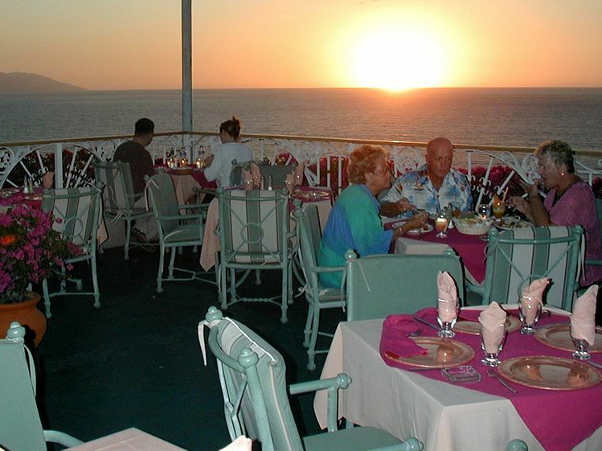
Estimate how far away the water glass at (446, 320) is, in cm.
228.7
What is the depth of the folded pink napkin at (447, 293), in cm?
229.3
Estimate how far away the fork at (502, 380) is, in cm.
192.9
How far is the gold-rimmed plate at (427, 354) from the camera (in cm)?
209.7
